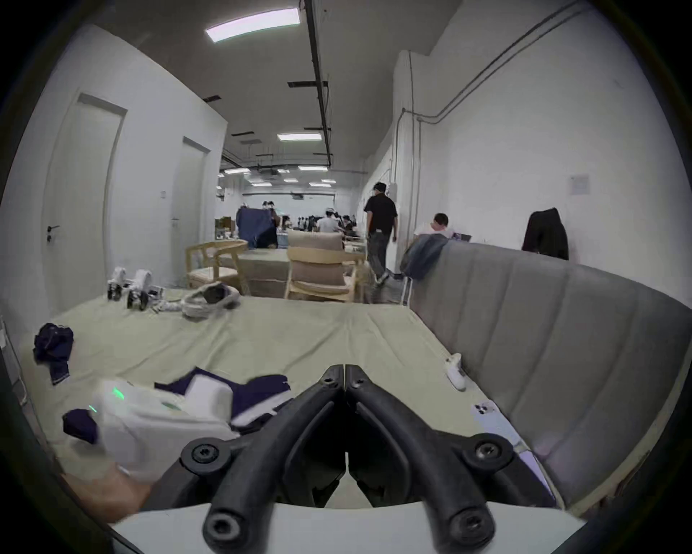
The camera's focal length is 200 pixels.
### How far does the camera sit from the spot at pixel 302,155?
The depth is 739.1 cm.

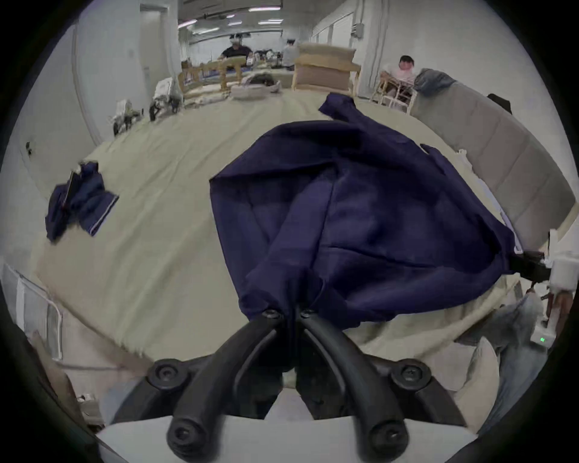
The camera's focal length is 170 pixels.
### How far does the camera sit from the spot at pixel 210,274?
The depth is 16.3 cm.

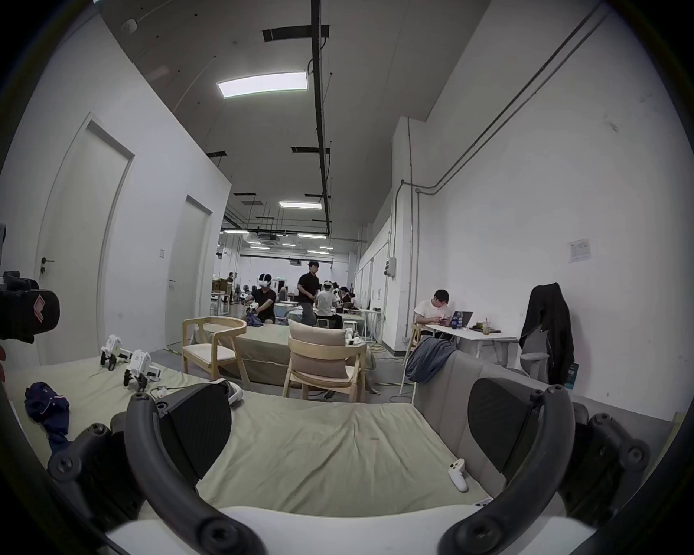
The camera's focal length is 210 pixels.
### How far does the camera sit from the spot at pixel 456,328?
The depth is 214.8 cm.

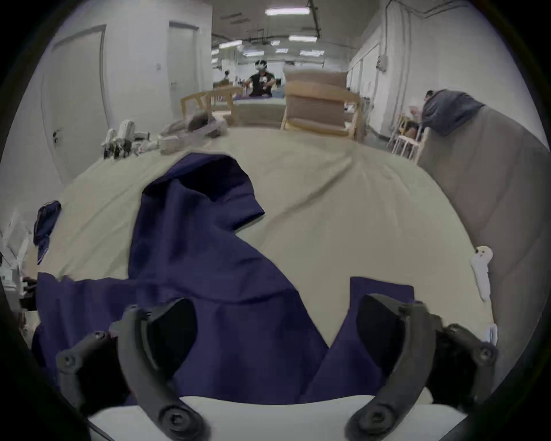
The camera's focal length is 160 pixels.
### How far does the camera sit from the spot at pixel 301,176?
The depth is 34.5 cm.

